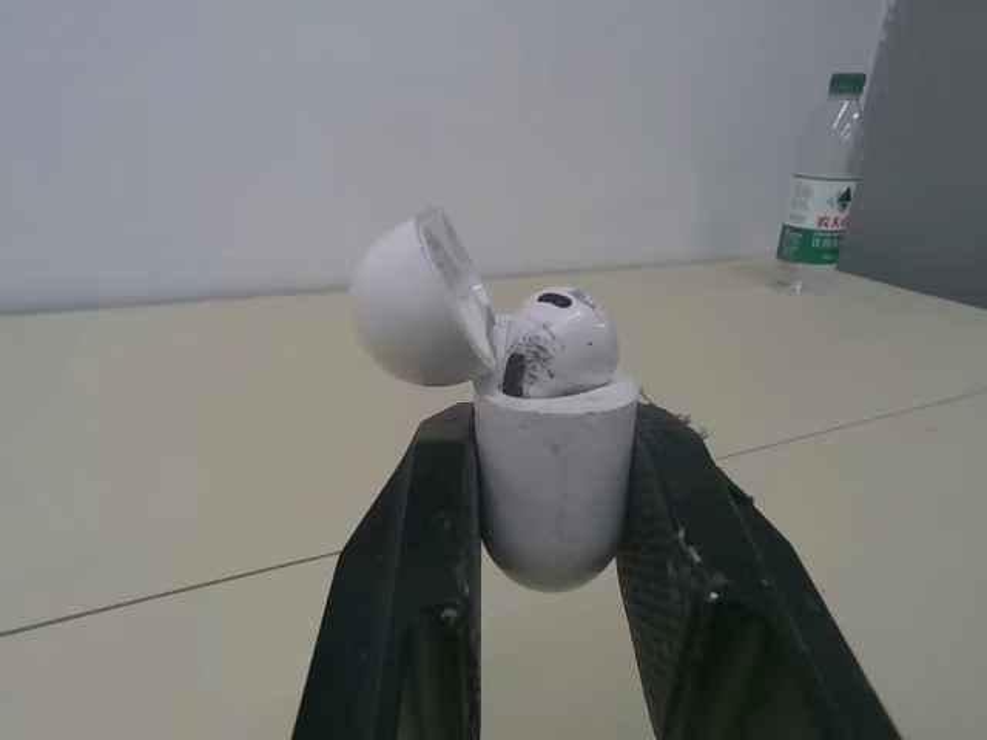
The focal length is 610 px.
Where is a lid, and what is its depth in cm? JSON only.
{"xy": [410, 301], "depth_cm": 6.7}
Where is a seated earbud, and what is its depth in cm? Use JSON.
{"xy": [560, 343], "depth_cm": 7.3}
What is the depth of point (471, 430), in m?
0.080
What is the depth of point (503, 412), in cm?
7.3
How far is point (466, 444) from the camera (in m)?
0.076
